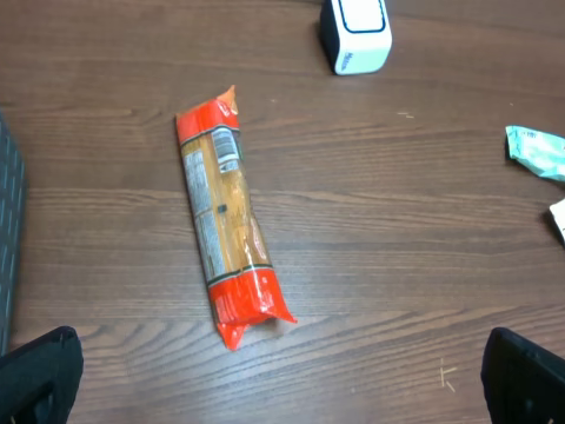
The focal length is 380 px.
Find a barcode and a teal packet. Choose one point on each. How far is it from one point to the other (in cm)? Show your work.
Barcode: at (223, 137), depth: about 45.6 cm
Teal packet: at (547, 153), depth: about 58.4 cm
Gap across the image: about 48.3 cm
Depth gap = 58.4 - 45.6 = 12.8 cm
Total distance = sqrt(gap across the image^2 + depth gap^2) = sqrt(48.3^2 + 12.8^2) = 50.0 cm
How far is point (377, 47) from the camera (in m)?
0.577
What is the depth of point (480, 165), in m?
0.588
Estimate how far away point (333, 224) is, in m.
0.500
